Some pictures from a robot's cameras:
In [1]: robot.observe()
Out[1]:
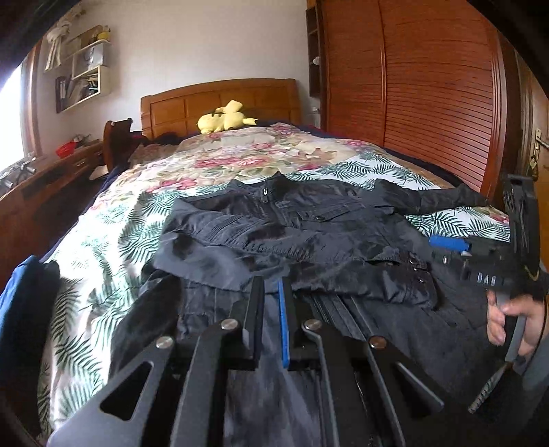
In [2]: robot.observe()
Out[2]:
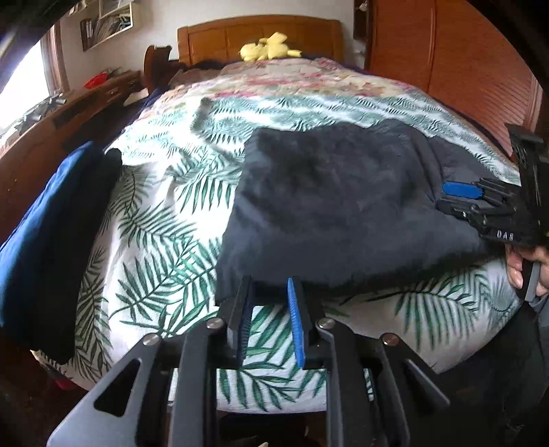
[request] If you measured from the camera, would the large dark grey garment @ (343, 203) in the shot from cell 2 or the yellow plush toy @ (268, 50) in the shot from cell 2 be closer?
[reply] large dark grey garment
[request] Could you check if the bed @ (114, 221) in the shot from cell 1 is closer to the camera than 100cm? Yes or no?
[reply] Yes
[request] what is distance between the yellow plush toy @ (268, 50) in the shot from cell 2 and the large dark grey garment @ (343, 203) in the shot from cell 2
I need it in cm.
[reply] 170.9
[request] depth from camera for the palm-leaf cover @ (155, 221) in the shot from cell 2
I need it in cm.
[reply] 22.3
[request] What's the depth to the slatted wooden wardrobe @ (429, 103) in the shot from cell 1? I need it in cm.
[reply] 63.8
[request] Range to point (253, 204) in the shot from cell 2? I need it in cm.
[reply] 16.8
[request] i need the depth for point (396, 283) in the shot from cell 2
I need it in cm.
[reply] 13.8
